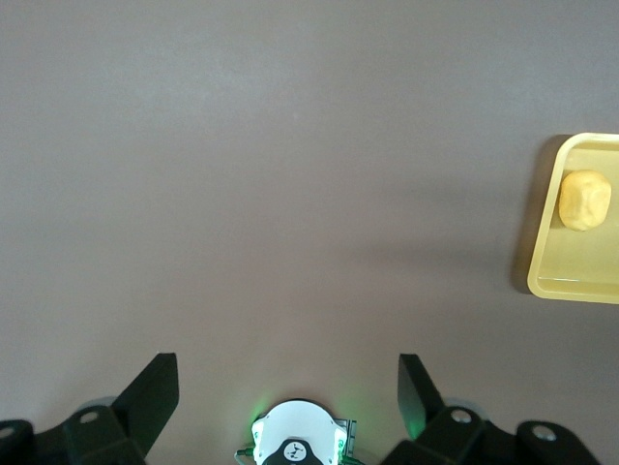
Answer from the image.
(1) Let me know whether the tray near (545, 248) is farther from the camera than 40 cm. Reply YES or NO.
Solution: YES.
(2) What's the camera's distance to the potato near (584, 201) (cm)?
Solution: ~54.3 cm.
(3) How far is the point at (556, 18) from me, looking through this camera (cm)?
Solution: ~51.5 cm.
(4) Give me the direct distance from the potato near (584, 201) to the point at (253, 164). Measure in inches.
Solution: ~19.7 in.
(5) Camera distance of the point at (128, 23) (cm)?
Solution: ~56.0 cm.
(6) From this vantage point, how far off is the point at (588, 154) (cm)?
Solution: ~55.8 cm.
